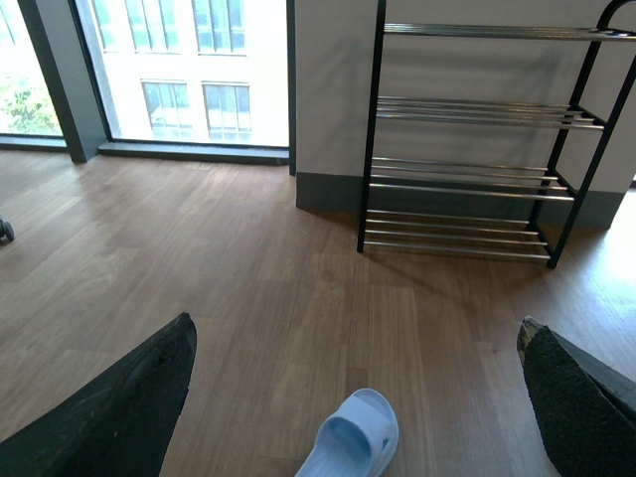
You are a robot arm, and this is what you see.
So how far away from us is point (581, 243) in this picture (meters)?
1.04 m from the camera.
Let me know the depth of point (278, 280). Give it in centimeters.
I'd estimate 93 cm.
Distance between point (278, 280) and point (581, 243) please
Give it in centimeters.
Best guess: 80 cm.
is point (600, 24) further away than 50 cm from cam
yep
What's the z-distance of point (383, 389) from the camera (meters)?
Depth: 0.67 m.
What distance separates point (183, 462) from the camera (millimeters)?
Looks like 573 mm.
